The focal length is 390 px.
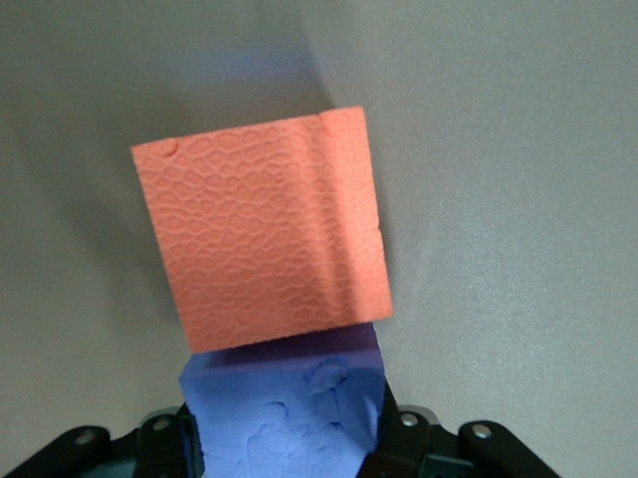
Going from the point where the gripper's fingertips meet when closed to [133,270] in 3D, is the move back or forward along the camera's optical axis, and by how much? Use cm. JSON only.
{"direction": "forward", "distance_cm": 1.9}

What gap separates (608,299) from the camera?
0.164 meters

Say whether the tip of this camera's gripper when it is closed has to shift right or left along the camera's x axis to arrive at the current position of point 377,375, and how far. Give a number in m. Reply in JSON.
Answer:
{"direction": "right", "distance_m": 0.027}

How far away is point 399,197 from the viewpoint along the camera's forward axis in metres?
0.162

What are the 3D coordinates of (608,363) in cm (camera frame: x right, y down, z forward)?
(12.9, 5.5, 17.1)

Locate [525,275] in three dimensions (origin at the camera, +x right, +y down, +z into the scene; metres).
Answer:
(0.088, 0.015, 0.165)

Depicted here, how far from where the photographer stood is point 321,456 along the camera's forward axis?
117 millimetres

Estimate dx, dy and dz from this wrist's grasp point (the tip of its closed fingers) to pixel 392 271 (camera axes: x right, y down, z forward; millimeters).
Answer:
(42, -46, 6)

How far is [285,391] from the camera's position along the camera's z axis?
11.2 centimetres

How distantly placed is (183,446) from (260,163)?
7.7cm

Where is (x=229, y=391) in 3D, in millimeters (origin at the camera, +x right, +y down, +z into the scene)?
(-27, 45, 113)

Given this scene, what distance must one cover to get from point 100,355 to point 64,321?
0.025m

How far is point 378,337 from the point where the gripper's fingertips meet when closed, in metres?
0.043

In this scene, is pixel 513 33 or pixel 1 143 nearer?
pixel 513 33

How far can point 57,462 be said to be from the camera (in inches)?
3.71

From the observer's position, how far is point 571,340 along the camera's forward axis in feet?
0.558

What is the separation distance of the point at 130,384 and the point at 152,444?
0.380 ft

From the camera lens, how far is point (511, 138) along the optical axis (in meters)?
0.151

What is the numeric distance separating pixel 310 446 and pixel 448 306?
0.088 metres

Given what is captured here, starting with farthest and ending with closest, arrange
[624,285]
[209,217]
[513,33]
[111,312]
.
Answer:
[111,312]
[624,285]
[513,33]
[209,217]

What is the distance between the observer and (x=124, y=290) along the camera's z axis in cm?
18.6

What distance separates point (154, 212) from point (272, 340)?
5.4 centimetres

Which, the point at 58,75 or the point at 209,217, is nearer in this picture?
the point at 209,217

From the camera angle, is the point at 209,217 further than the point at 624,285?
No

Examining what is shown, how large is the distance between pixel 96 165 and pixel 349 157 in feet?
0.426

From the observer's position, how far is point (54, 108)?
0.546 ft

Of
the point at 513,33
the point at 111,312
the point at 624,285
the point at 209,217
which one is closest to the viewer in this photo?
the point at 209,217
